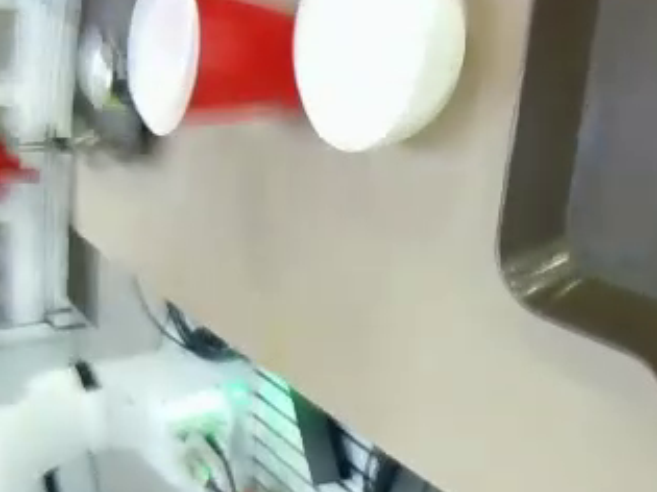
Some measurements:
Tell me how much more distant the spot at pixel (x=368, y=363) is than the spot at pixel (x=461, y=370).
The range offset of the spot at pixel (x=368, y=363) beyond the spot at pixel (x=461, y=370) is 7.2 centimeters.

Tell me how much more distant the spot at pixel (x=28, y=328) is than the spot at pixel (x=318, y=46).
The range offset of the spot at pixel (x=28, y=328) beyond the spot at pixel (x=318, y=46) is 389.4 centimeters.

Which one is more in the foreground, the spot at pixel (x=357, y=65) or the spot at pixel (x=15, y=440)?
Of the spot at pixel (x=357, y=65) and the spot at pixel (x=15, y=440), the shallower in depth is the spot at pixel (x=357, y=65).

Distance of the spot at pixel (x=633, y=11) from the lens?
Looking through the camera, the spot at pixel (x=633, y=11) is about 30.0 centimeters away.

Not the pixel distance, the real one: how far is the spot at pixel (x=461, y=370) from the spot at pixel (x=368, y=363)?
A straight line from the spot at pixel (x=461, y=370) to the spot at pixel (x=368, y=363) would be 8.7 centimeters long.

